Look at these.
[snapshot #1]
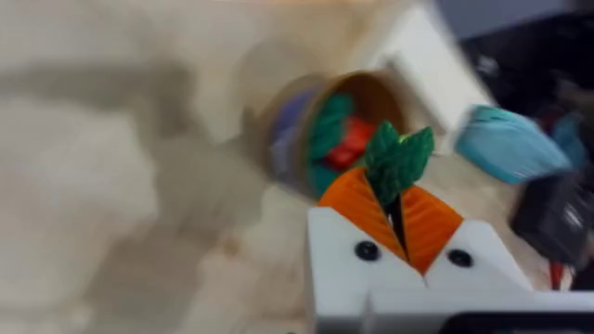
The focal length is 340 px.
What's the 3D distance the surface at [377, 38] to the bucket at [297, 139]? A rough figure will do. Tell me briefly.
Around 8 in.
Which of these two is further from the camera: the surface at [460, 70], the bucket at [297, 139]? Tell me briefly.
Farther: the surface at [460, 70]
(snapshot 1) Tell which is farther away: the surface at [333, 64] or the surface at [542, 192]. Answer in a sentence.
The farther one is the surface at [542, 192].
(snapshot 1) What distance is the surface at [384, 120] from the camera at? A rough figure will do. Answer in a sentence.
Its depth is about 15 in.
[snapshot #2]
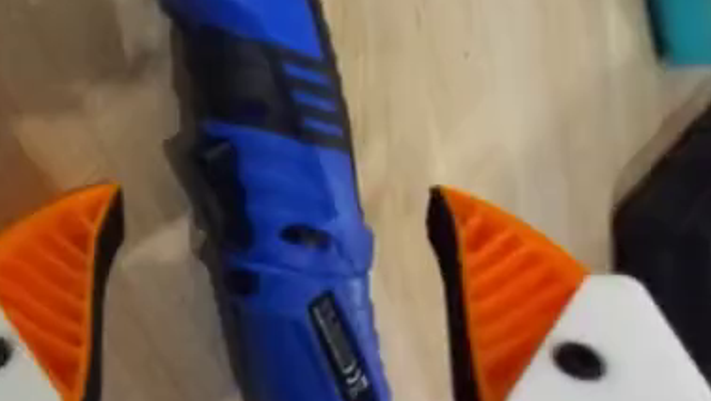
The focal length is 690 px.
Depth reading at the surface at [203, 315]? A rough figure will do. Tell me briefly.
Estimated at 9 in.
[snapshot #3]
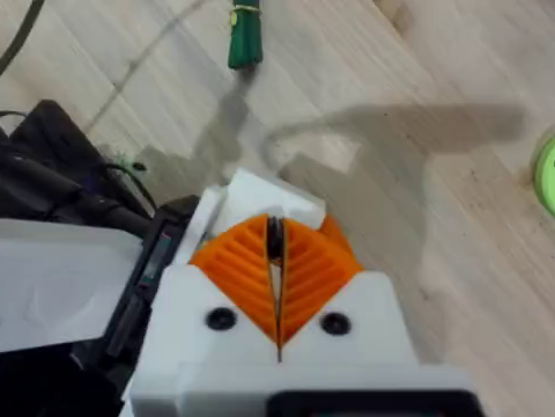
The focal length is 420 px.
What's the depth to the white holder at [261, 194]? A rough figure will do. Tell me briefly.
Depth: 9 in.
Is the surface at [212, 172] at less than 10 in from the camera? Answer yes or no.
No
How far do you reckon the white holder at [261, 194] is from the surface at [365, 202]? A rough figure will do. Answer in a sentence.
The distance is about 8 in.
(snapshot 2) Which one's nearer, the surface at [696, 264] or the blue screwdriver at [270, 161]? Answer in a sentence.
The closer one is the blue screwdriver at [270, 161].
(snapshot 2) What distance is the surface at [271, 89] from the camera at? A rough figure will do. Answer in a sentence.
The depth is 7 in.
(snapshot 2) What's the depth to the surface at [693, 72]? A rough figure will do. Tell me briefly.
Approximately 18 in.
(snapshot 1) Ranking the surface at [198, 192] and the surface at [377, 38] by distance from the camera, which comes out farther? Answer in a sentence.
The farther one is the surface at [377, 38].
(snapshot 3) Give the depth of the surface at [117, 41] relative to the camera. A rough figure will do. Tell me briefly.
16 in, roughly.
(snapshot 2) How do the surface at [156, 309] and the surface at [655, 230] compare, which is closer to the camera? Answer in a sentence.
The surface at [156, 309] is nearer the lens.
